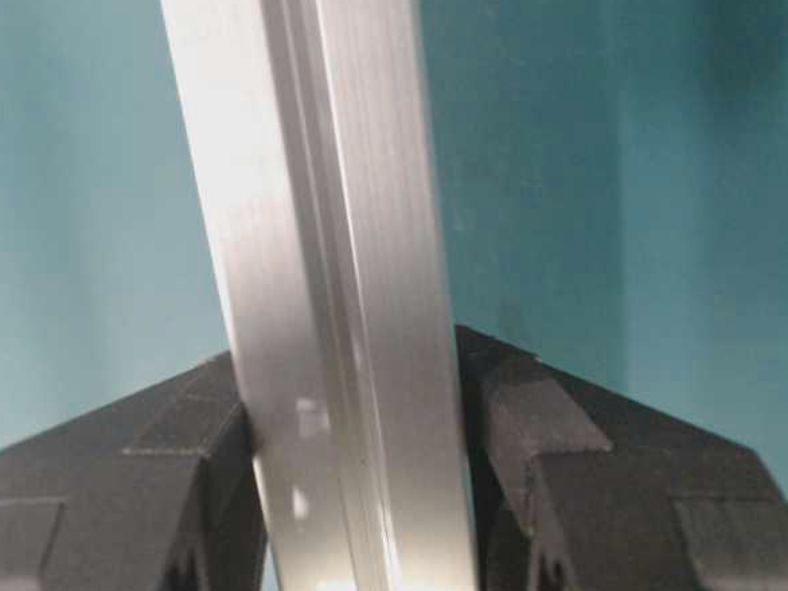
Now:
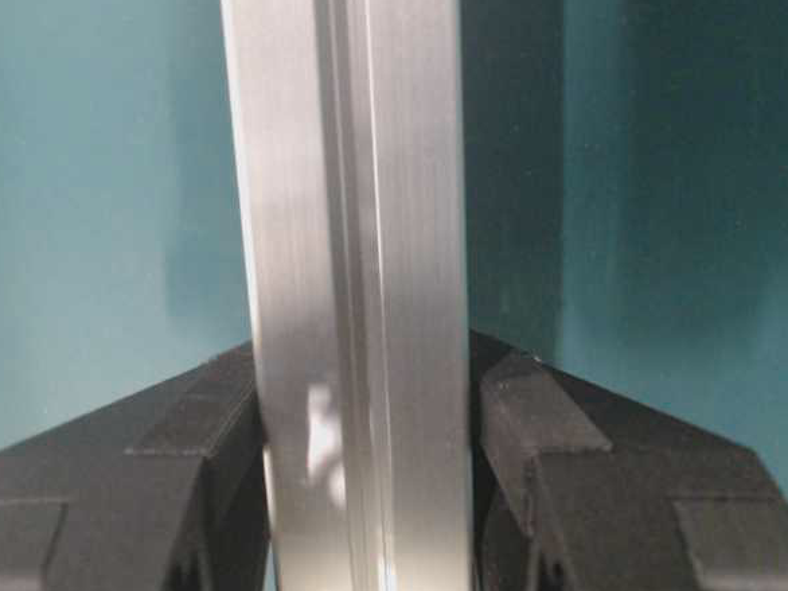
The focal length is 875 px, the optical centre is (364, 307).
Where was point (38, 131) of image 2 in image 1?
[106, 99]
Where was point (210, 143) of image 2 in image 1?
hidden
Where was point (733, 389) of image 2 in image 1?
[615, 266]
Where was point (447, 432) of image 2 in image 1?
moved
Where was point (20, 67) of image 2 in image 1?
[92, 54]
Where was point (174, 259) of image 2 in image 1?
hidden
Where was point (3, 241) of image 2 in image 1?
[84, 180]
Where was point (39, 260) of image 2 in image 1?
[110, 193]
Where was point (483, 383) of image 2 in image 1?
on the gripper
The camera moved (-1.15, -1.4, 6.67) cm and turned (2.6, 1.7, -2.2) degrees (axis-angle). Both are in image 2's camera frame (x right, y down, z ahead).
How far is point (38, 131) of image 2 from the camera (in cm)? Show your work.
In image 1: (106, 99)
Lens distortion: small
Without the rotation = (106, 99) rotated by (-2.6, -1.7, 2.2) degrees = (88, 129)
Shift in x = 88 - 38 = 50 px
Pixels from centre = 88 - 364 = -276 px
Depth = (focal length * move right - pixels from centre * move ahead) / shift = (875 * (-1.15) - (-276) * 6.67) / 50 = (-1006.25 - (-1840.92)) / 50 = 834.67 / 50 = 16.7 cm
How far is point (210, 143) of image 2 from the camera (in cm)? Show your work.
In image 1: hidden, so can't triangulate
Depth by eye: about 16.4 cm
